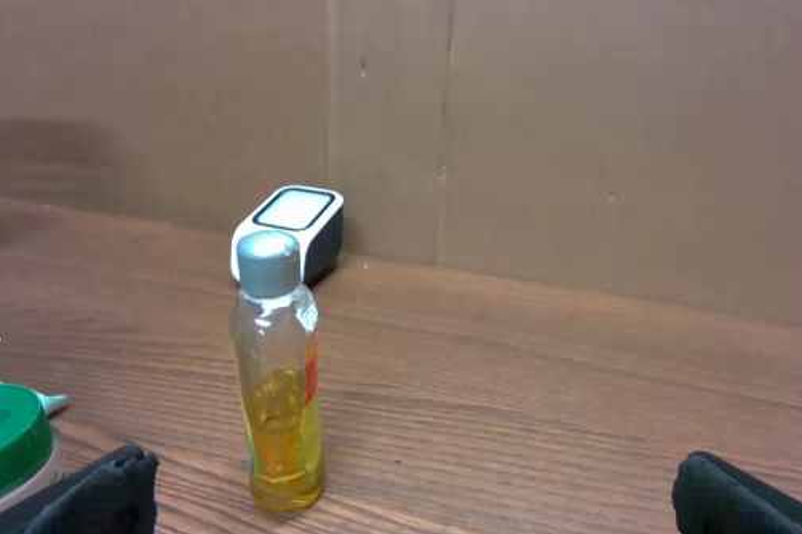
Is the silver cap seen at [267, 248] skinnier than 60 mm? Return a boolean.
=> true
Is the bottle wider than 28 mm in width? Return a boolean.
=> true
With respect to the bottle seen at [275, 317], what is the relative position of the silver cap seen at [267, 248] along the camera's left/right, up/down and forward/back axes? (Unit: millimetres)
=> 2 to the left, 34 up and 7 back
